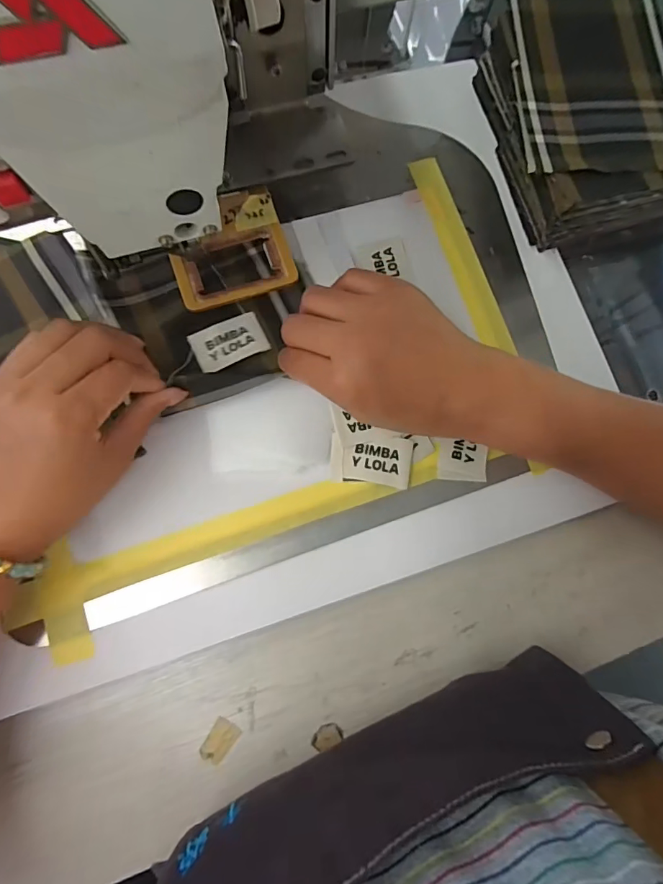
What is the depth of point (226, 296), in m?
0.312
